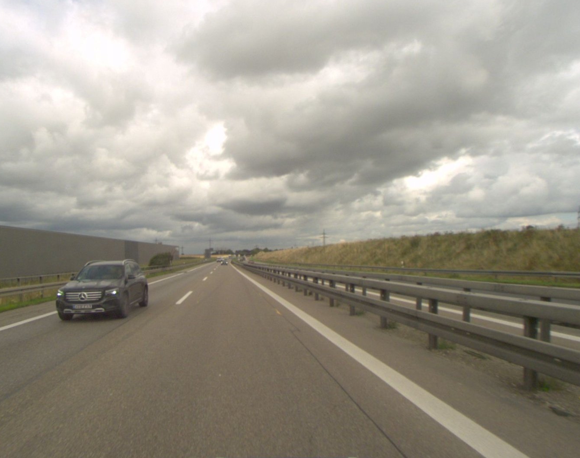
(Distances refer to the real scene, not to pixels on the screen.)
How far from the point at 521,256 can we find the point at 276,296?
34.4 m

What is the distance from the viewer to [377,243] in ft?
266

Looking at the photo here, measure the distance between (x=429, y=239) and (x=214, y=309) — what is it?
2182 inches

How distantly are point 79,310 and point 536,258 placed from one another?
41.5 metres

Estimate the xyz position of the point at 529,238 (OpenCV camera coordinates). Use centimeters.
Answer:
(2379, 129, 4568)

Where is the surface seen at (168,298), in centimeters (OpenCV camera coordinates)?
(-566, 313, 1708)

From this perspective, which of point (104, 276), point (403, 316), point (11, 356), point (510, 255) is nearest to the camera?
point (11, 356)

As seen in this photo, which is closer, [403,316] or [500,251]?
[403,316]

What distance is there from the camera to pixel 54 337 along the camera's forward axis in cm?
810

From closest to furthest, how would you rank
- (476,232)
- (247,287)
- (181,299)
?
(181,299) < (247,287) < (476,232)

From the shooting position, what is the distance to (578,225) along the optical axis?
4337cm

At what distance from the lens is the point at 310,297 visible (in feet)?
53.2

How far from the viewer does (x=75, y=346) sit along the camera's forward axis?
720cm

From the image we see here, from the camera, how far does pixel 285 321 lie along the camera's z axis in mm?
10108

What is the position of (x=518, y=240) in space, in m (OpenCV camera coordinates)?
(23.33, 1.51, 46.73)

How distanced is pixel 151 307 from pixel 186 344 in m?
6.74

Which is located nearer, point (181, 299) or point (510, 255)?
point (181, 299)

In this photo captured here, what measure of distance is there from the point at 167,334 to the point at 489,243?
4824cm

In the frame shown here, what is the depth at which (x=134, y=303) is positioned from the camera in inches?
453

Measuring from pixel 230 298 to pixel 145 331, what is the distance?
733 centimetres

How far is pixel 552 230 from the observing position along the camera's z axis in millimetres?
44877

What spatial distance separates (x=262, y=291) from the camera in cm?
1953

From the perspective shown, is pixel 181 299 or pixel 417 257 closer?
pixel 181 299
